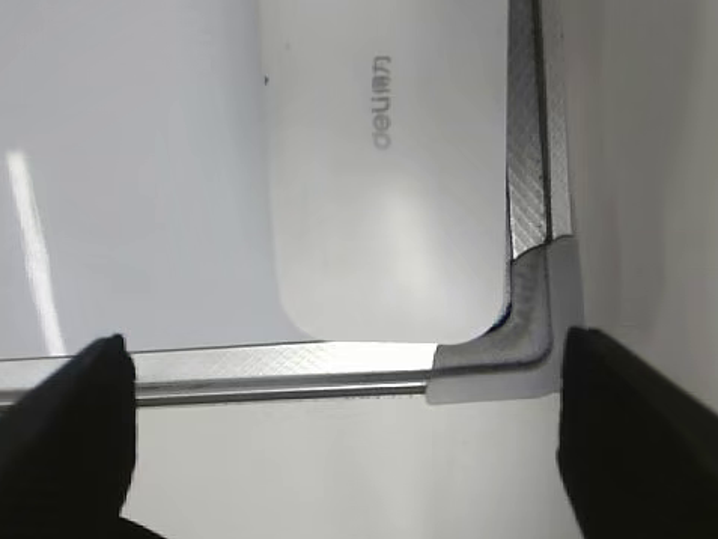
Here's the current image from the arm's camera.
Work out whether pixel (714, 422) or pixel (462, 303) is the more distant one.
Between pixel (714, 422) and pixel (462, 303), the one lying at greater depth is pixel (462, 303).
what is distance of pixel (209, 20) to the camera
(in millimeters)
The depth at pixel (209, 20) is 217 millimeters.
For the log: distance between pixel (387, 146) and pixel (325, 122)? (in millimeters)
The 3D distance between pixel (387, 146) and pixel (325, 122) comes to 18 millimeters.
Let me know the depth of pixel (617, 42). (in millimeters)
The range from the camera to pixel (617, 42) is 207 millimeters.
